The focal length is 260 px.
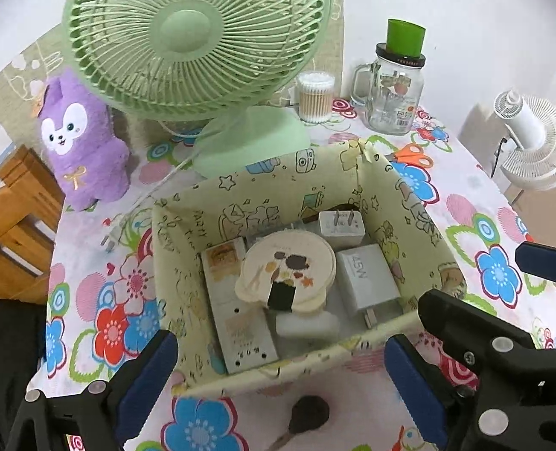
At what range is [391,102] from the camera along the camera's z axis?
1.067ft

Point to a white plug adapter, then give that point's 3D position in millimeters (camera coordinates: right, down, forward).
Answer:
(341, 224), at (54, -2, 222)

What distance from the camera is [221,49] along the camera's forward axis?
15.7cm

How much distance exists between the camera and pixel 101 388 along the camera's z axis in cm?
5.9

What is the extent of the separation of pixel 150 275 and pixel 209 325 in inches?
4.44

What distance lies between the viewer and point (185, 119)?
239 mm

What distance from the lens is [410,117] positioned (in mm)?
340

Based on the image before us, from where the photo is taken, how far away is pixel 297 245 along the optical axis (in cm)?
21.0

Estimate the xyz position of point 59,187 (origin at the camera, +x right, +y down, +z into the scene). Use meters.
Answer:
(-0.406, -0.087, 0.360)

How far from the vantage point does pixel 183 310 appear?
16.4 cm

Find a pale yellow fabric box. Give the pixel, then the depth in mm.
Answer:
(268, 183), 217 mm

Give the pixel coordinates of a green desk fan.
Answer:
(199, 34)

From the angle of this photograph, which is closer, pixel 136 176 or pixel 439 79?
pixel 136 176

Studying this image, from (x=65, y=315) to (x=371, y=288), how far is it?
365mm

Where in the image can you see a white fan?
(536,140)

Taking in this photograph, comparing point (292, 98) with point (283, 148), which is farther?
point (292, 98)

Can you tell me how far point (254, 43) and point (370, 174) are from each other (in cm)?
14.6

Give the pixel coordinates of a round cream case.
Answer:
[289,266]

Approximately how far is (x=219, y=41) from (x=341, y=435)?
0.322 meters

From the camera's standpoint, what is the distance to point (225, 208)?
216 mm

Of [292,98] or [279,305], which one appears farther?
[292,98]

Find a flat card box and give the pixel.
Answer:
(233,302)

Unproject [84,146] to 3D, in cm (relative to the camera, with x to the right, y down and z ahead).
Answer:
(-25.7, -11.6, 27.0)
